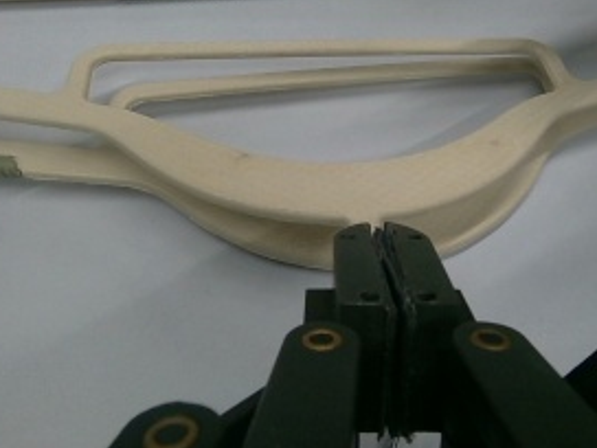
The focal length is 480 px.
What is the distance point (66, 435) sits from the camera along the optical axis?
118mm

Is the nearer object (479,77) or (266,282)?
(266,282)

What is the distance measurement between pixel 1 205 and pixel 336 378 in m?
0.13

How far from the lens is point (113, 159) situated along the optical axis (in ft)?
0.47

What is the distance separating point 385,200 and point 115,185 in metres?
0.08

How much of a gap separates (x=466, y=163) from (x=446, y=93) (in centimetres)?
5.7

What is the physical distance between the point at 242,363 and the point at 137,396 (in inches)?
1.08

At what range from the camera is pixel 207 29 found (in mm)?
178

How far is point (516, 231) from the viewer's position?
148 mm

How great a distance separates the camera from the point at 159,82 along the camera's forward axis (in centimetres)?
15.9

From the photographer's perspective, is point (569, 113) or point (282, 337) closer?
point (282, 337)

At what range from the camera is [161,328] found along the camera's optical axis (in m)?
0.13

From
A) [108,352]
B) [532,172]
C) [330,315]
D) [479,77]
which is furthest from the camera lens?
[479,77]

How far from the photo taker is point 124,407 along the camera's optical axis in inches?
4.78

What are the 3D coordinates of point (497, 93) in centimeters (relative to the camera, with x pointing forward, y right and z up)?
(17.2, 7.3, 4.8)

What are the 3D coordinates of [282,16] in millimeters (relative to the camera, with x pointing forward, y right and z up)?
(183, -6, 79)

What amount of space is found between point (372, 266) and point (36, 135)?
123mm

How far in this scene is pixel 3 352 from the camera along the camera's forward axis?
0.13 metres

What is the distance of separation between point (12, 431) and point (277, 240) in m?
0.08

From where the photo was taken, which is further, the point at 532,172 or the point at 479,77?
the point at 479,77

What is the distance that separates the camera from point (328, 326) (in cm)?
7.5

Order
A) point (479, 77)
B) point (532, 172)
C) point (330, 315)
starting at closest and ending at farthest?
point (330, 315) < point (532, 172) < point (479, 77)

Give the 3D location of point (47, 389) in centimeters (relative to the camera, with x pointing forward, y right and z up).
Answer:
(12.3, -6.3, -4.2)
